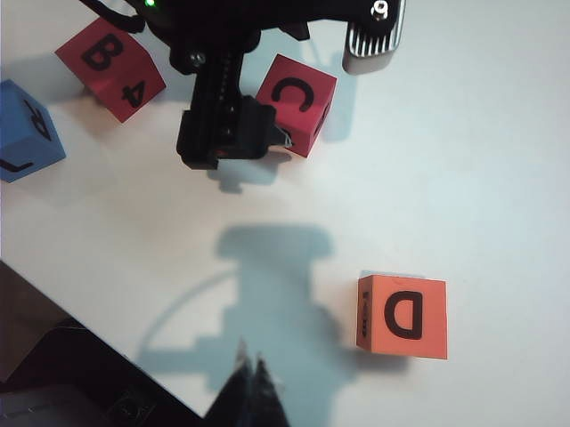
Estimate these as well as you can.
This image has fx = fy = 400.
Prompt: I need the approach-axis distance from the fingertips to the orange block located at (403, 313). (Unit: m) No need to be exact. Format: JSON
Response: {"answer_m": 0.14}

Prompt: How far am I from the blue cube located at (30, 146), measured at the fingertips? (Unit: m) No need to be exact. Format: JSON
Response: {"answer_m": 0.29}

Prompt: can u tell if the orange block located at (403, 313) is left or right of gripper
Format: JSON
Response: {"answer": "right"}

